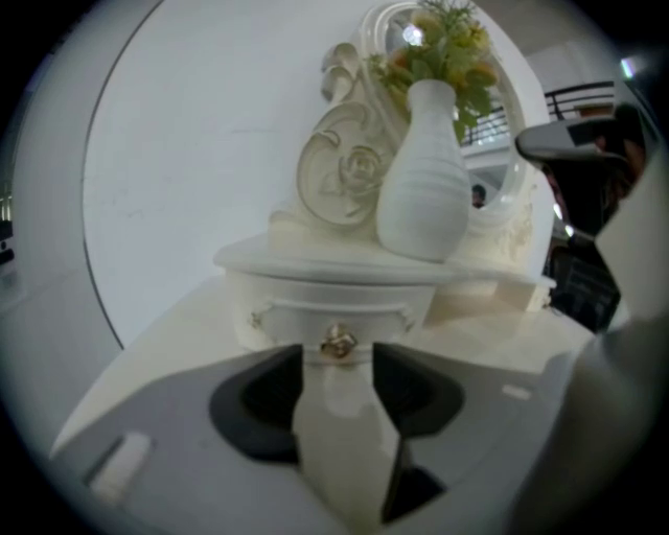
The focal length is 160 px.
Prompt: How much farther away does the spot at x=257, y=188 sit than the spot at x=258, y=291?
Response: ~0.116 m

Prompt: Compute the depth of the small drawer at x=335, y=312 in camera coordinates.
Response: ~0.111 m

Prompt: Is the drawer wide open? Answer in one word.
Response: No

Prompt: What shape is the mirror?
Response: The mirror is oval.

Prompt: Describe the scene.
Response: A gripper with black fingertips faces a white dressing table with a small drawer and an ornate carved mirror frame. A white vase holding green and yellowish flowers stands on top, in front of the mirror. A plain white wall or panel is behind it on the left.

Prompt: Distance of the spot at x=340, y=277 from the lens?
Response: ~0.100 m

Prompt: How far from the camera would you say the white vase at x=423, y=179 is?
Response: ~0.112 m

